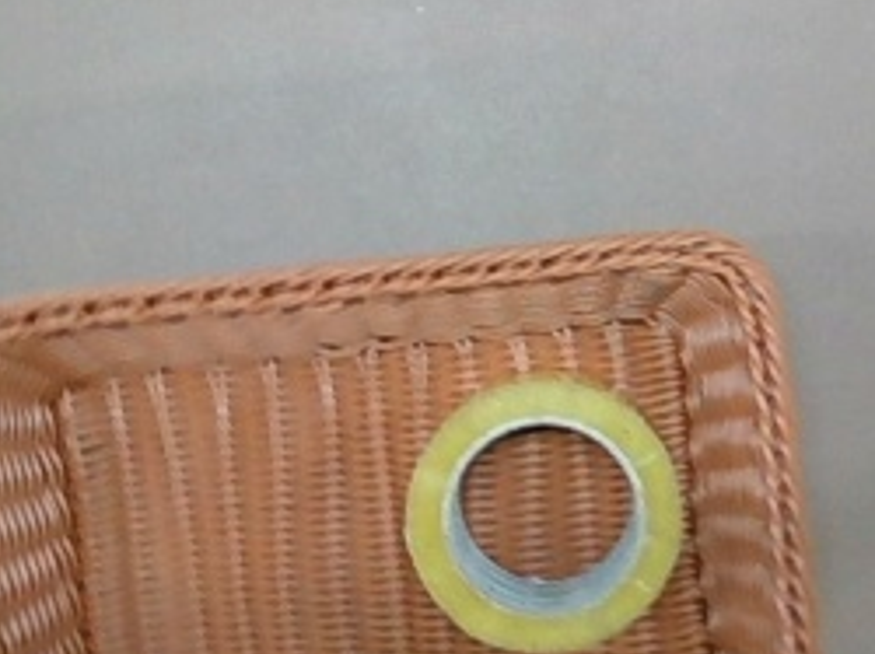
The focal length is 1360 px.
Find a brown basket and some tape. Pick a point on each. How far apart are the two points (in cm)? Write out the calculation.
Brown basket: at (194, 624), depth: about 59.6 cm
Tape: at (537, 617), depth: about 55.8 cm
Offset across the image: about 15.2 cm
Depth offset = 59.6 - 55.8 = 3.8 cm
Straight-line distance = sqrt(offset across the image^2 + depth offset^2) = sqrt(15.2^2 + 3.8^2) = 15.7 cm
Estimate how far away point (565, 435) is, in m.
0.601
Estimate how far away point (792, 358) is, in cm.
61.2
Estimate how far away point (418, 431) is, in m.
0.600
